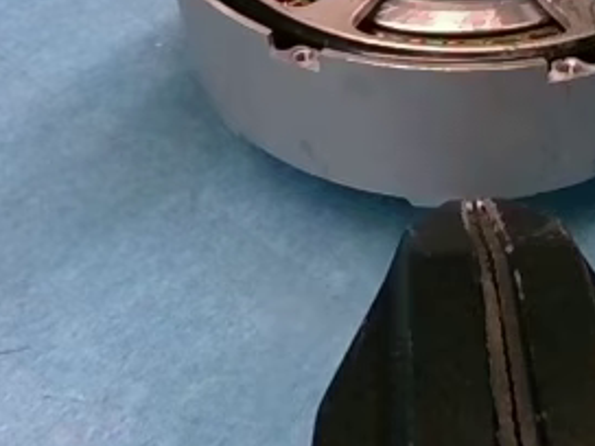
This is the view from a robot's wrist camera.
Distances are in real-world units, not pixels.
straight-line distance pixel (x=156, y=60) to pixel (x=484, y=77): 3.1 inches
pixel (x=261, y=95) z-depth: 4.6 inches
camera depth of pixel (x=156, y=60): 6.4 inches
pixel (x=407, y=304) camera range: 3.0 inches
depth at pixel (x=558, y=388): 2.6 inches
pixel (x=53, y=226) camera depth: 5.4 inches
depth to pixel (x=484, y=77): 4.0 inches
